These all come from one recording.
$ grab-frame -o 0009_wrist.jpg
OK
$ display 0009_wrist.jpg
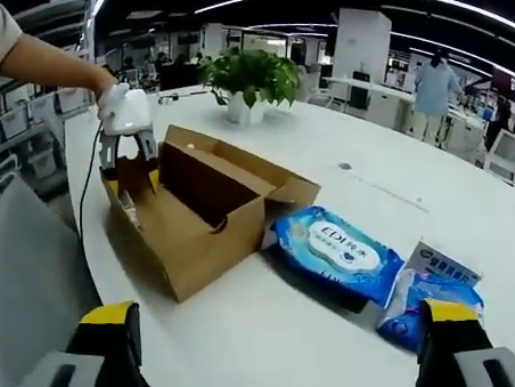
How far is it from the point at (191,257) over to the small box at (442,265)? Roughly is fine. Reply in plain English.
From the point at (191,257) to the small box at (442,265) it is 327 mm.
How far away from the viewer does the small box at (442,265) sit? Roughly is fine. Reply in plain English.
Measured from the camera, the small box at (442,265) is 247 mm away.
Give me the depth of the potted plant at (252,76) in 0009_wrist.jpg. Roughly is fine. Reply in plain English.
The camera is separated from the potted plant at (252,76) in 0009_wrist.jpg by 730 mm.
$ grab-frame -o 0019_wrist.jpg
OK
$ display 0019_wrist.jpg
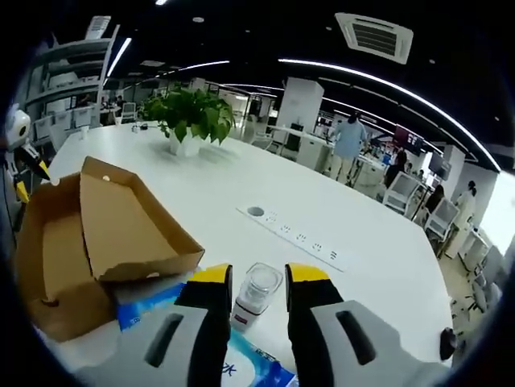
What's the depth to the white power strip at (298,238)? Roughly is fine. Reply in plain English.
The white power strip at (298,238) lies at roughly 359 mm from the camera.
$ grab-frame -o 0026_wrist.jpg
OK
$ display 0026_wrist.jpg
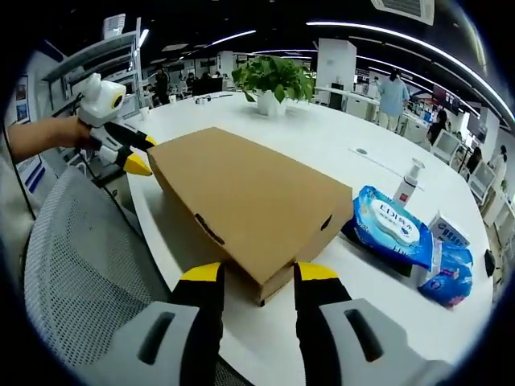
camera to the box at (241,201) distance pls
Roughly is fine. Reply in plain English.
Seen from the camera, the box at (241,201) lies at a depth of 142 mm.
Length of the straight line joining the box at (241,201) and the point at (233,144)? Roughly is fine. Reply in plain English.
The real-world distance between the box at (241,201) and the point at (233,144) is approximately 112 mm.
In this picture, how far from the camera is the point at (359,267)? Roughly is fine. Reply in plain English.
The range from the camera to the point at (359,267) is 189 mm.
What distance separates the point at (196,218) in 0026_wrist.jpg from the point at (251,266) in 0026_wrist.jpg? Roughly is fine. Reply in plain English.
Straight-line distance, the point at (196,218) in 0026_wrist.jpg to the point at (251,266) in 0026_wrist.jpg: 60 mm.
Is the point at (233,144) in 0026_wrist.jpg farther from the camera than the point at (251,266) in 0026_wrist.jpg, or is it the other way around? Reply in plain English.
Checking the point at (233,144) in 0026_wrist.jpg against the point at (251,266) in 0026_wrist.jpg, the farther from the camera turns out to be the point at (233,144) in 0026_wrist.jpg.
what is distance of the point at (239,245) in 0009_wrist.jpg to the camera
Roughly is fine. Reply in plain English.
From the look of it, the point at (239,245) in 0009_wrist.jpg is 310 mm from the camera.
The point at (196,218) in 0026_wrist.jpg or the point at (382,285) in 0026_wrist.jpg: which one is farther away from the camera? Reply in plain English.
Checking the point at (196,218) in 0026_wrist.jpg against the point at (382,285) in 0026_wrist.jpg, the farther from the camera turns out to be the point at (382,285) in 0026_wrist.jpg.
